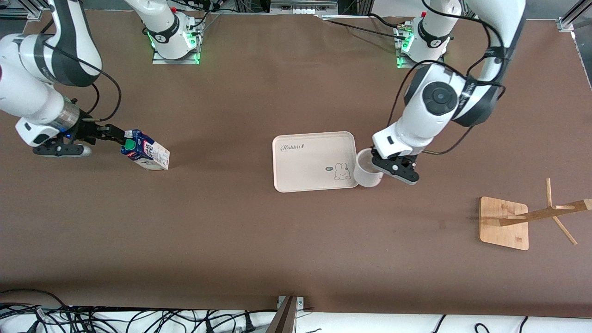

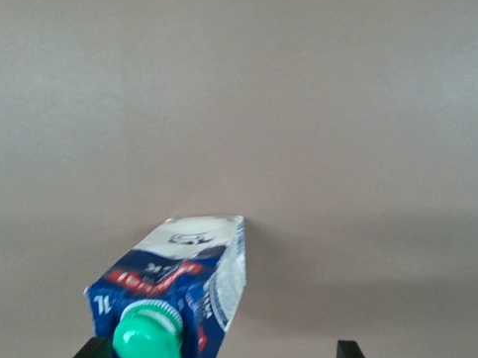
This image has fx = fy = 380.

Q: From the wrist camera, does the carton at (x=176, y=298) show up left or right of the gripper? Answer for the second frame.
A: left
